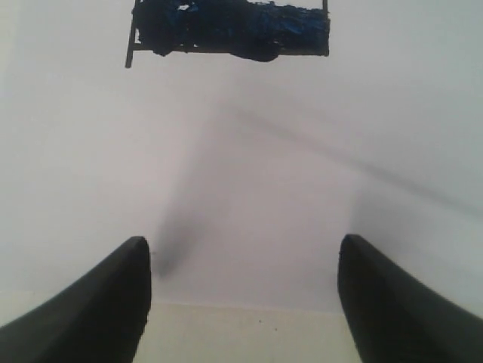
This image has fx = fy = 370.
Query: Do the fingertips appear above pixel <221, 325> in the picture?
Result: Yes
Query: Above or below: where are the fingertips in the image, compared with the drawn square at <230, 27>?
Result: Below
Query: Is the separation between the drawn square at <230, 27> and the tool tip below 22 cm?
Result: Yes
